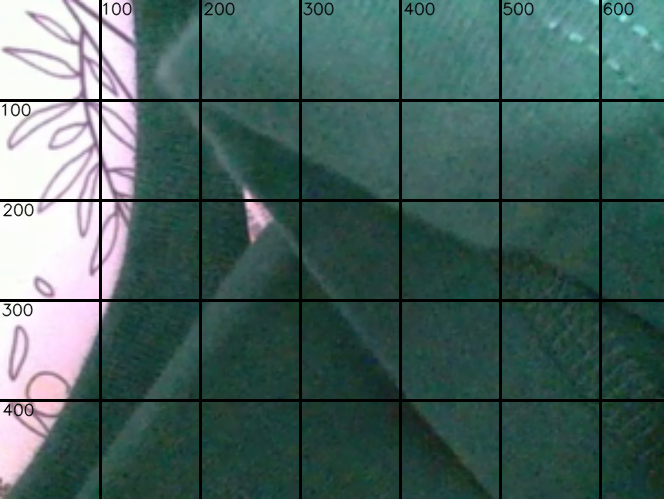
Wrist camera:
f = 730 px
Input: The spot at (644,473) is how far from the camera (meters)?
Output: Maybe 0.089 m.
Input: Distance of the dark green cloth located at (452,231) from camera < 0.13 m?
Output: Yes
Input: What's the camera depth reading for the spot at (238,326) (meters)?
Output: About 0.088 m from the camera.
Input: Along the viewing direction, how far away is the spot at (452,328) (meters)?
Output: I'd estimate 0.087 m.
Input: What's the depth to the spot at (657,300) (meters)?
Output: About 0.087 m from the camera.
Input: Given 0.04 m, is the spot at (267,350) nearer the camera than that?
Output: No
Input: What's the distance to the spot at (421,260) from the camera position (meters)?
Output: Close to 0.086 m.
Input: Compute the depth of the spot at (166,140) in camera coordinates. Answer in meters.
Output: 0.088 m, roughly.
